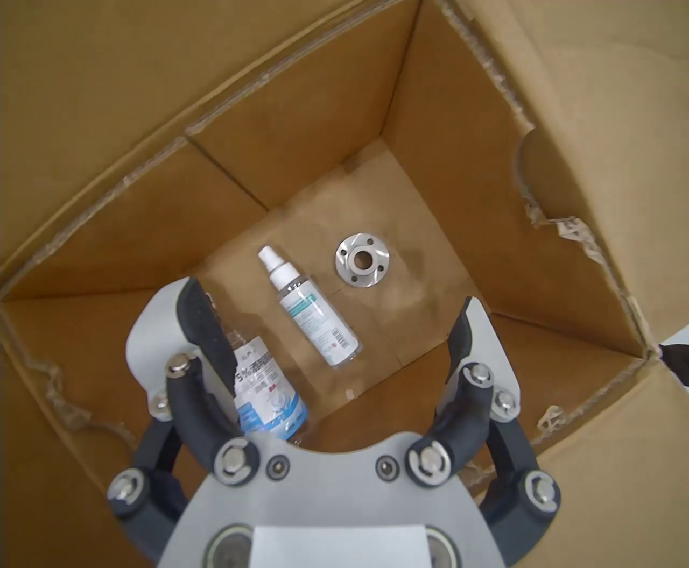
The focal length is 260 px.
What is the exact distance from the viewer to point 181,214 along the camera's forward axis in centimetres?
18.5

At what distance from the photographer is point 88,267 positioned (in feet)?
0.560

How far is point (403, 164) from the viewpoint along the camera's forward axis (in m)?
0.266

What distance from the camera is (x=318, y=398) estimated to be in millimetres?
282

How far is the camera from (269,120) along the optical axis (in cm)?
15.4

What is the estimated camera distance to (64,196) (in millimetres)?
123

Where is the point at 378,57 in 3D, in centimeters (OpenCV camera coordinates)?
(2.7, -14.5, 15.5)

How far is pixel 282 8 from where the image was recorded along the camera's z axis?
106 mm

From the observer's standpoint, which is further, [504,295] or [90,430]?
[504,295]

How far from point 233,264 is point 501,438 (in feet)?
0.880

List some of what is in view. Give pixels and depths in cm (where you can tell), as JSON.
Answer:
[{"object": "clear spray bottle", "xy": [309, 307]}, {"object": "round metal flange", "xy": [363, 260], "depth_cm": 26.7}]

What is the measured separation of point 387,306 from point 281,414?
0.150 meters

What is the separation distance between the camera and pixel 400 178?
0.895 feet

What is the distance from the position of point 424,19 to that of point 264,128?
0.110 m

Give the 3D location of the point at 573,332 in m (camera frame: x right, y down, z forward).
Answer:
(0.171, 0.033, 0.177)

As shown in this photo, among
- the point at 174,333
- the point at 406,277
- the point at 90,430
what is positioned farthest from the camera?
the point at 406,277

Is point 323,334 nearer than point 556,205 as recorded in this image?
No

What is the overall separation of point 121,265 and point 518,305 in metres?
0.332
